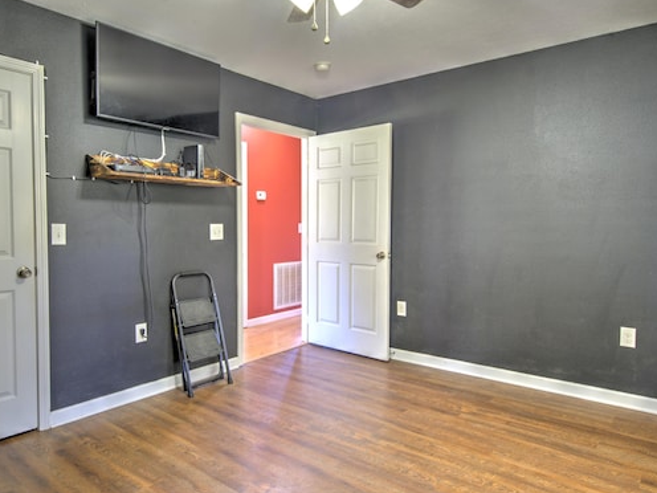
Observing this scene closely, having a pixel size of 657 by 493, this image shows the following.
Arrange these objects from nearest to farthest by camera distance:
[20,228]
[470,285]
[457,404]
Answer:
[20,228], [457,404], [470,285]

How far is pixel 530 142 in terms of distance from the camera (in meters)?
3.33

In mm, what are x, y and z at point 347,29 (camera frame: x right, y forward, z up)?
(113, 2836, 1335)

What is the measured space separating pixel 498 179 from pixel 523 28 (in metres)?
1.02

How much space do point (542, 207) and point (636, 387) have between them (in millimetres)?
1285

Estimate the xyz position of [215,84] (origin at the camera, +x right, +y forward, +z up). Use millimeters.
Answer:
(-835, 3313, 1190)

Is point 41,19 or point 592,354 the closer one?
point 41,19

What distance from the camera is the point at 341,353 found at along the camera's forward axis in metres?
4.18

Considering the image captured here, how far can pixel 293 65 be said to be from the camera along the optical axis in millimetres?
3461

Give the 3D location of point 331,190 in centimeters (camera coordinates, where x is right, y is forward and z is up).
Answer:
(2, 421, 52)

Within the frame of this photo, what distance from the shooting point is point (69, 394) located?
103 inches

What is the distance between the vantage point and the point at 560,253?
3237mm

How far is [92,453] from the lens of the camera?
2260 mm

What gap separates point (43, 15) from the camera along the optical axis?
8.08ft

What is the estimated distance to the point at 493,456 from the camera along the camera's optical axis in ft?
7.76

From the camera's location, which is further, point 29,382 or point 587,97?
point 587,97

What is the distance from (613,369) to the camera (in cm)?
307

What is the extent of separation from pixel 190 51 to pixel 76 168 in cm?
115

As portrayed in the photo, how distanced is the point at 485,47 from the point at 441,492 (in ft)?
9.09

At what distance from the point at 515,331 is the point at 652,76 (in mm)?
1842

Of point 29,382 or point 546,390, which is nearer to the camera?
point 29,382

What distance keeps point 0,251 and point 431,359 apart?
311 cm

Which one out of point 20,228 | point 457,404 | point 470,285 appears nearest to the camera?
point 20,228
